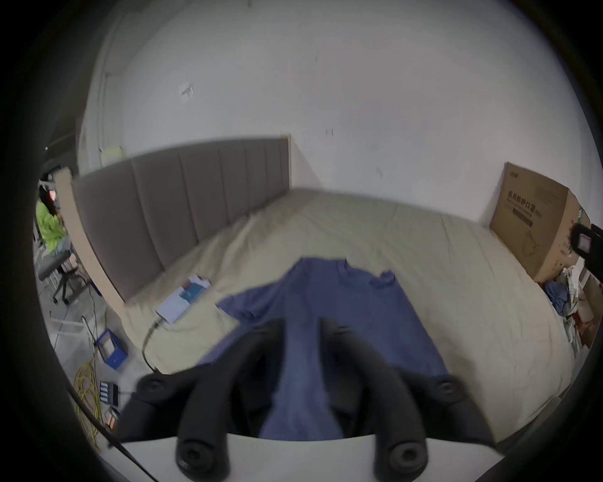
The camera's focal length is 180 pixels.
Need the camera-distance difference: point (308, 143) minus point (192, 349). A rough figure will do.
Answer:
about 31 inches
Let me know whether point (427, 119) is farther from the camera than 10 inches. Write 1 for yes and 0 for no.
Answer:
1
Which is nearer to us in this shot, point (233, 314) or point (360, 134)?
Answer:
point (233, 314)
